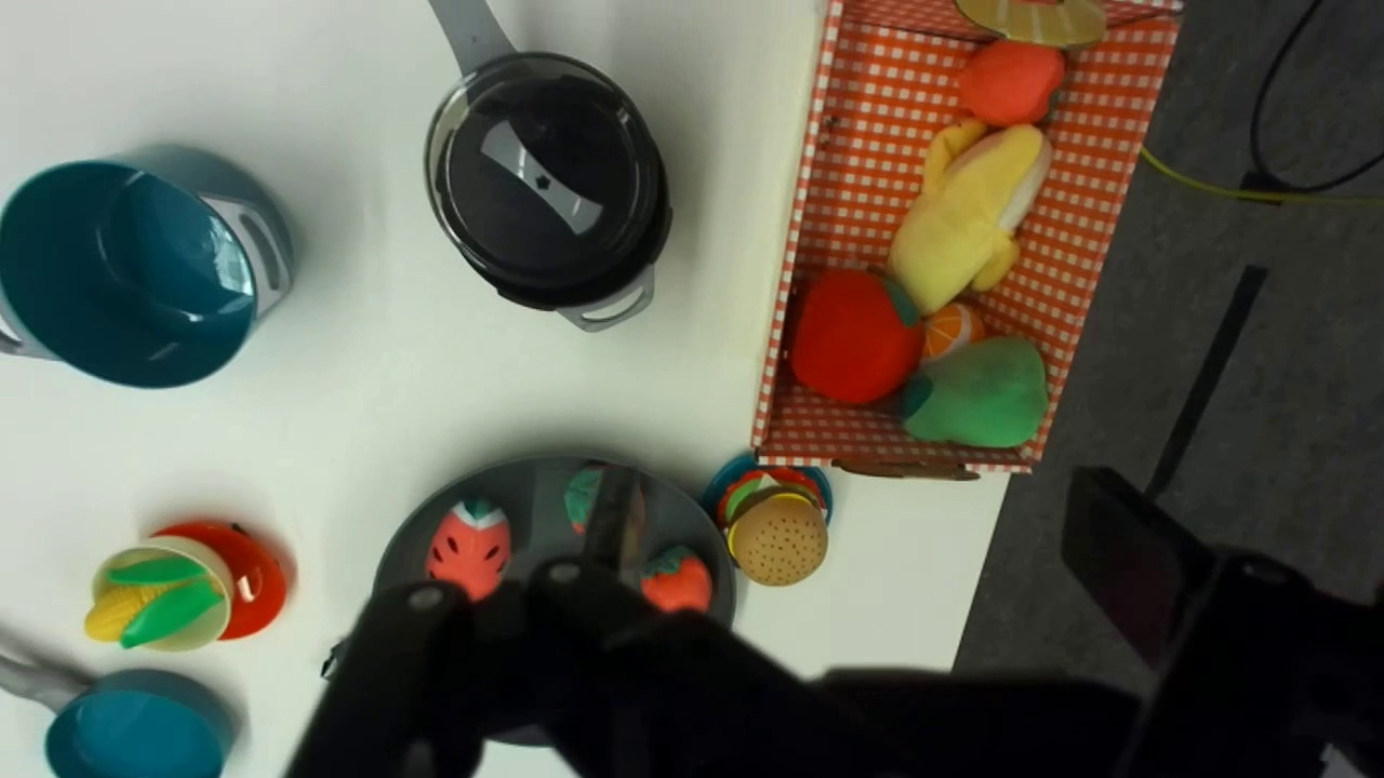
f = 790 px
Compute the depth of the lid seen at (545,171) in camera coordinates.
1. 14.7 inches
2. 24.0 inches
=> 1
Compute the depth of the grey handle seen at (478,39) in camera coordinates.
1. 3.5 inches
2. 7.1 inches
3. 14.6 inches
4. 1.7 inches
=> 3
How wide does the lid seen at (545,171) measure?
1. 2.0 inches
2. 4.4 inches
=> 2
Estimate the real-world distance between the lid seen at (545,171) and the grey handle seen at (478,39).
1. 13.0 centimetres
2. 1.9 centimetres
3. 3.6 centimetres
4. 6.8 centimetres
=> 4
